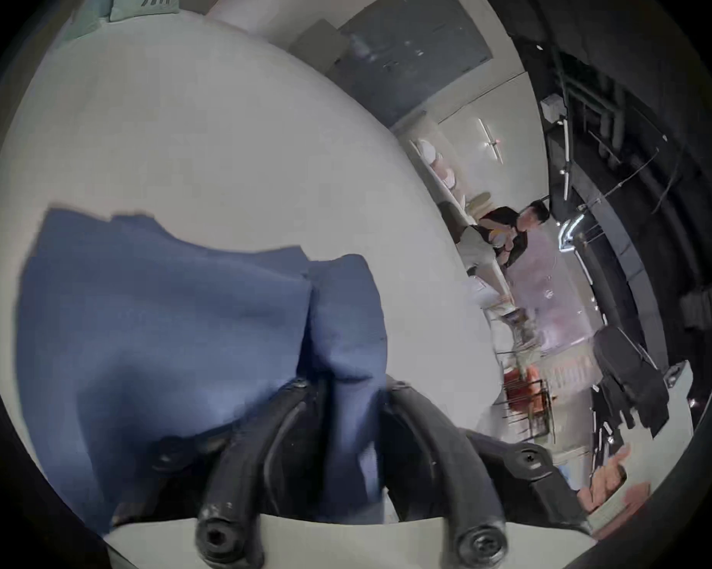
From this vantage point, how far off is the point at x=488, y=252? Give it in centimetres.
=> 142.8 cm
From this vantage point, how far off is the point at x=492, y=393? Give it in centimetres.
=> 48.1 cm
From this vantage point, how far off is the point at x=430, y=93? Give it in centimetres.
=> 200.3 cm
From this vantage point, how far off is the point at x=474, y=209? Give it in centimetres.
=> 390.4 cm
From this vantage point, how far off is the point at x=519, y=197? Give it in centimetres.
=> 388.3 cm
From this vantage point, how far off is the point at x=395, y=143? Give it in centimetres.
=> 97.4 cm
